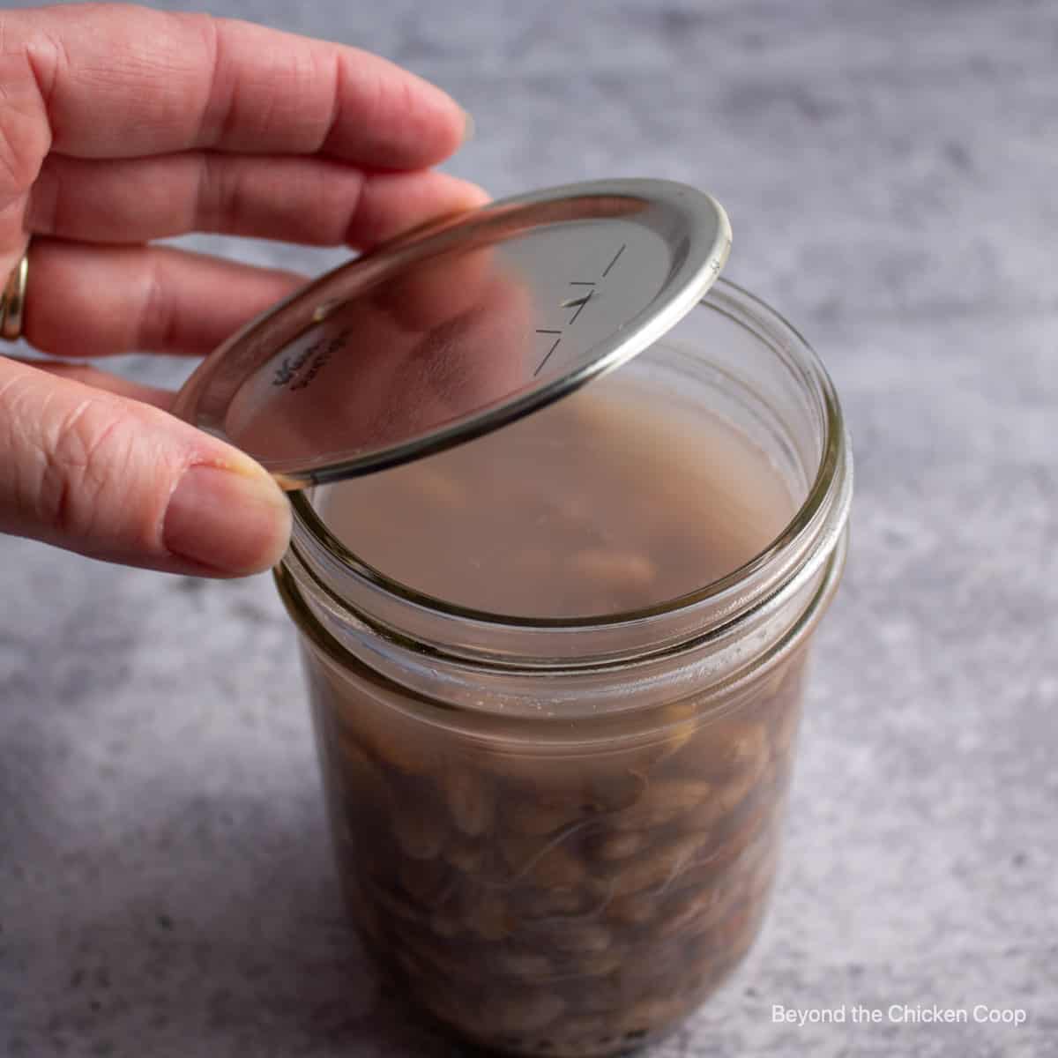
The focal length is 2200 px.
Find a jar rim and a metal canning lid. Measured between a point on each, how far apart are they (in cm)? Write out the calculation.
Jar rim: pixel (683, 599), depth ≈ 30.8 cm
Metal canning lid: pixel (457, 328), depth ≈ 33.6 cm
Difference in the image plane ≈ 5.2 cm
Depth difference = 33.6 - 30.8 = 2.8 cm
Distance = √(difference in the image plane² + depth difference²) = √(5.2² + 2.8²) = 5.9 cm
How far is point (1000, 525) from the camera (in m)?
0.461
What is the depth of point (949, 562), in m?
0.456
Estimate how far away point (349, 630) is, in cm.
32.5
